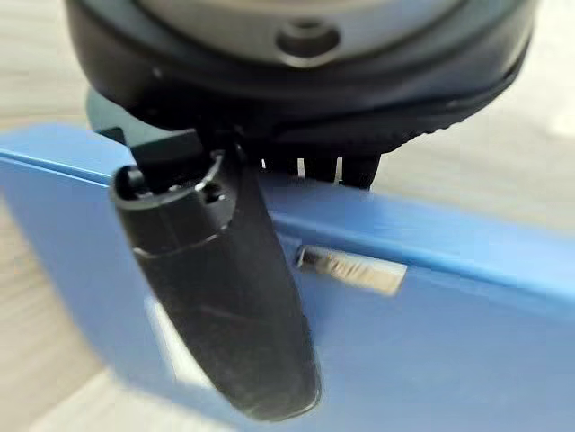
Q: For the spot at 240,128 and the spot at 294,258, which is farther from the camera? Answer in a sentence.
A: The farther one is the spot at 294,258.
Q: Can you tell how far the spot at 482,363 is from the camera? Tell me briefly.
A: 8.6cm.
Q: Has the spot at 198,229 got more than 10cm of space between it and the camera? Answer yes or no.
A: no
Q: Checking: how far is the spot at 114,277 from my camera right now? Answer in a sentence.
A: It's about 12.9cm away.
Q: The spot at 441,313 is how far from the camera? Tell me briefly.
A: 8.0cm from the camera.
